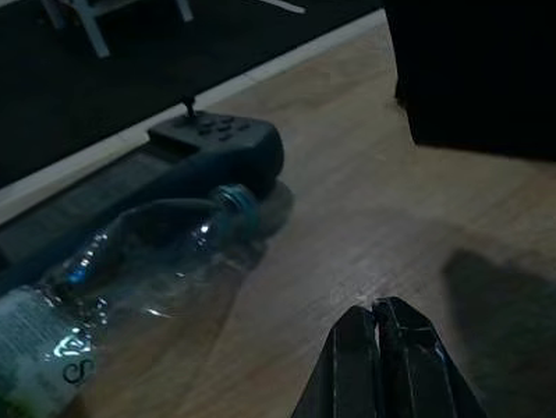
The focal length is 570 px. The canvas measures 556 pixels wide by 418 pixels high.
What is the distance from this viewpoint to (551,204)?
26.2 cm

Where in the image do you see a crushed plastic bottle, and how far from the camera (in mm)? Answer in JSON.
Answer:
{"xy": [53, 321], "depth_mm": 213}

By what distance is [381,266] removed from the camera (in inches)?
10.18

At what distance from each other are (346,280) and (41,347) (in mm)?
126

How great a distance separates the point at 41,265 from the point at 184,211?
67 millimetres

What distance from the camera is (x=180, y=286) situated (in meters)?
0.267

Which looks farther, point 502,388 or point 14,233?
point 14,233

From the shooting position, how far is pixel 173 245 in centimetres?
27.3

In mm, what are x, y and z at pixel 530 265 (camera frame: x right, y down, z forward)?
(108, 24, 235)

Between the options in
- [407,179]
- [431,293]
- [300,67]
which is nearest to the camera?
[431,293]

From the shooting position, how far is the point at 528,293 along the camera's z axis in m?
0.222

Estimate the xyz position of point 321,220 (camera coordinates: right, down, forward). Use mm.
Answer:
(23, 6, 297)

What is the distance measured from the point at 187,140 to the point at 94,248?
93 mm

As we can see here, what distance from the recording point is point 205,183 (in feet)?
0.969

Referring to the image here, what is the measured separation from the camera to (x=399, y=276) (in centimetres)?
25.1

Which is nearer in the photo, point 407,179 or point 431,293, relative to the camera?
point 431,293

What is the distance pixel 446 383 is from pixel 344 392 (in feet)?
0.046

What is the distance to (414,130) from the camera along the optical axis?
24.8 cm
